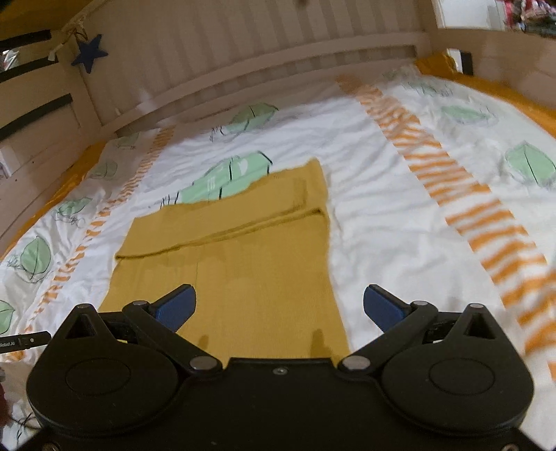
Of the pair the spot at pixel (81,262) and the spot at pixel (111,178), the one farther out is the spot at pixel (111,178).
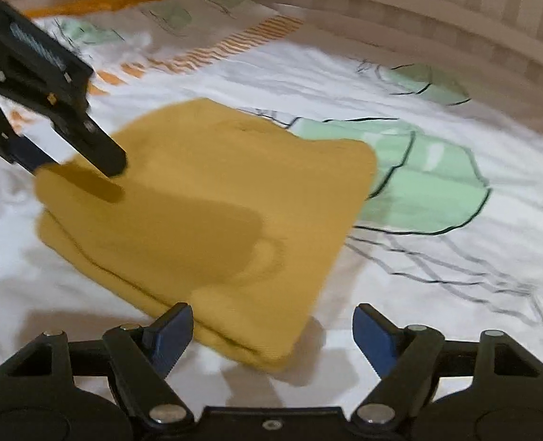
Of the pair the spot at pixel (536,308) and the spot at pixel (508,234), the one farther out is the spot at pixel (508,234).
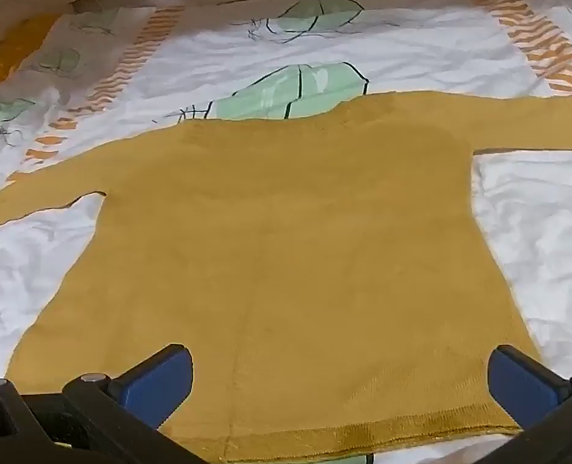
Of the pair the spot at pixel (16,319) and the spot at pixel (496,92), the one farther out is the spot at pixel (496,92).
